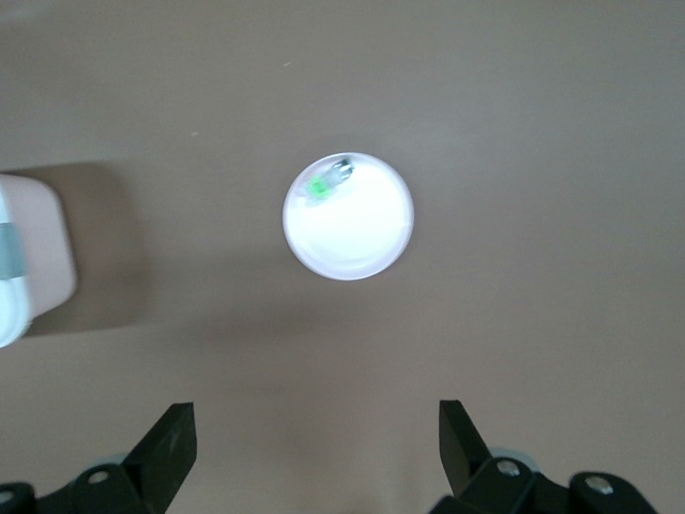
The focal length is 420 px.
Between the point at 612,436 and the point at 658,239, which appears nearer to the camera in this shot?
the point at 658,239

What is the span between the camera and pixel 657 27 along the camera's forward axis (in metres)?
0.569

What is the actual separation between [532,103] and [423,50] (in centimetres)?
17.3

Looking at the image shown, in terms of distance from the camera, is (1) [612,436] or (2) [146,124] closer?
(2) [146,124]

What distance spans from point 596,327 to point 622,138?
28.5 centimetres

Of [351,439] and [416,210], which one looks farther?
[351,439]

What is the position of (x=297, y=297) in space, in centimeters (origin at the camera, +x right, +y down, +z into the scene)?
(-7.4, 5.9, 64.0)

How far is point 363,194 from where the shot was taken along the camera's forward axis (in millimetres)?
614

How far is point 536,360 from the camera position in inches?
25.64

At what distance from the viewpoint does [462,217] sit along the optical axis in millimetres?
617

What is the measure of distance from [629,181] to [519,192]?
162 millimetres

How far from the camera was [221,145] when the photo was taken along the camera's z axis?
0.605 meters

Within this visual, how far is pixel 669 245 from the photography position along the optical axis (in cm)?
61.8

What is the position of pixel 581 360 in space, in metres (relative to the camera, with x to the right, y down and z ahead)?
(0.375, 0.161, 0.650)

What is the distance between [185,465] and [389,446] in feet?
1.981

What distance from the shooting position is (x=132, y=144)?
1.990ft

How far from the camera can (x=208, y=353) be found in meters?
0.658

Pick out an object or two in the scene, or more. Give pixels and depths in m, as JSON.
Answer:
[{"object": "box", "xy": [21, 257], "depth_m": 0.493}]
